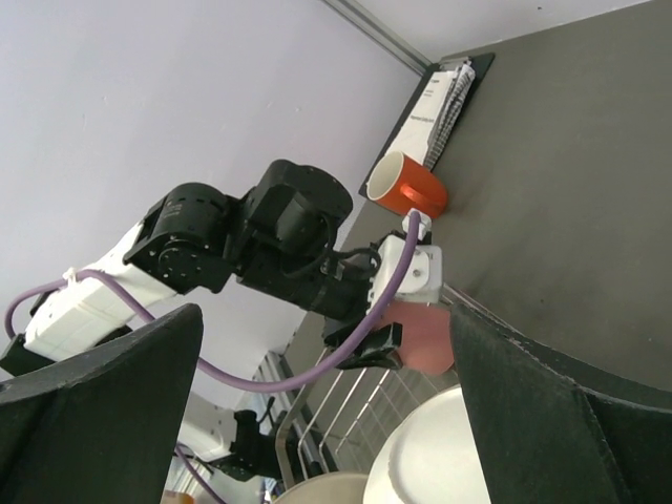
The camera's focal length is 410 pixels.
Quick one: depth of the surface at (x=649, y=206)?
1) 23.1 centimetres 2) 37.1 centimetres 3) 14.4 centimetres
2) 37.1 centimetres

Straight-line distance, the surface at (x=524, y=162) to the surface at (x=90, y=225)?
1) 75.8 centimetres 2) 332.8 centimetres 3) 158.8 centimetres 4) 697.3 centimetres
1) 75.8 centimetres

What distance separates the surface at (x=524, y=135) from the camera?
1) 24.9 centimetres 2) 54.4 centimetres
2) 54.4 centimetres

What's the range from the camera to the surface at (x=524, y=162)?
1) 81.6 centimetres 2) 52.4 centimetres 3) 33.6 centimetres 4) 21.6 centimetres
2) 52.4 centimetres

